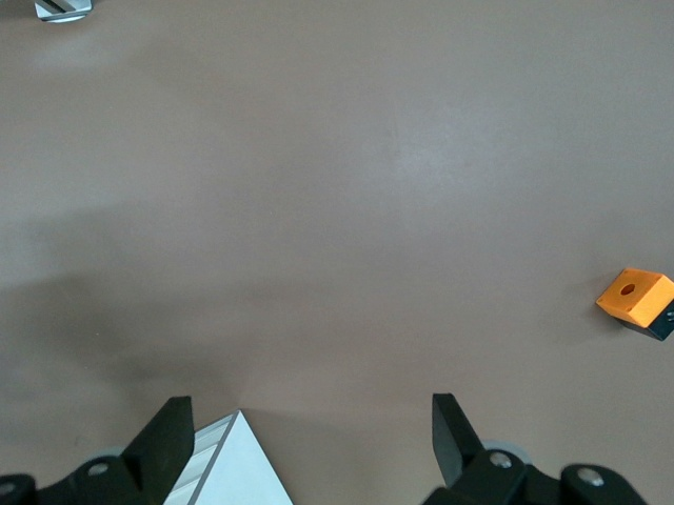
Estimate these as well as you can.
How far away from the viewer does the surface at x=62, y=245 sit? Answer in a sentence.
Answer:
The picture puts the surface at x=62, y=245 at a depth of 62.5 centimetres.
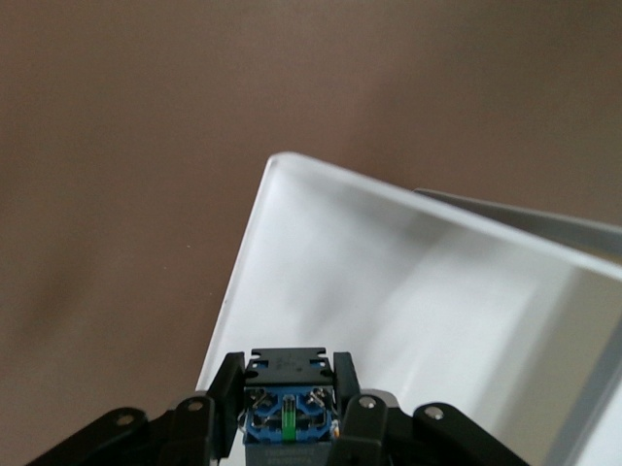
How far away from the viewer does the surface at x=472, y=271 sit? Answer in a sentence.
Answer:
The picture puts the surface at x=472, y=271 at a depth of 21.1 centimetres.
